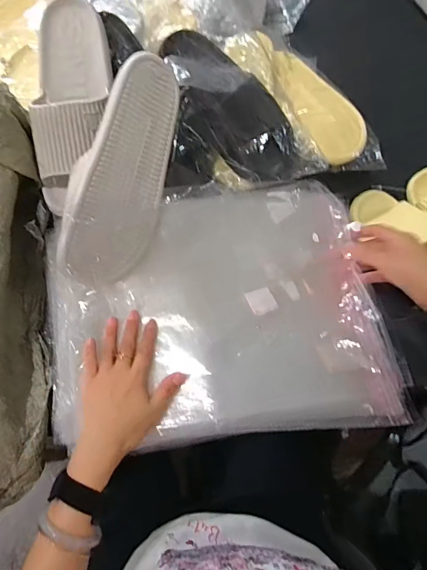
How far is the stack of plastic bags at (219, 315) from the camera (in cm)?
47.4
